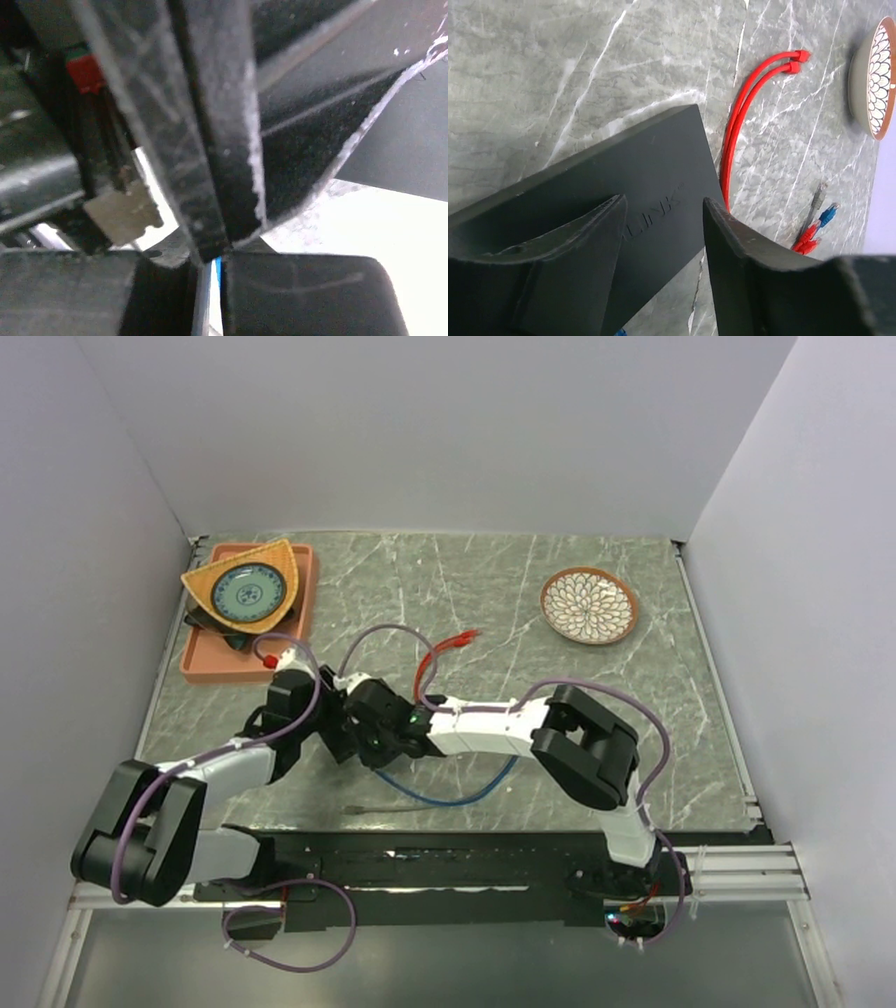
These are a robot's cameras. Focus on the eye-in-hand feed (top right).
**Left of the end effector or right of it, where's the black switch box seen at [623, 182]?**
left

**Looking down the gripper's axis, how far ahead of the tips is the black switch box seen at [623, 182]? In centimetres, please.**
1.1 cm

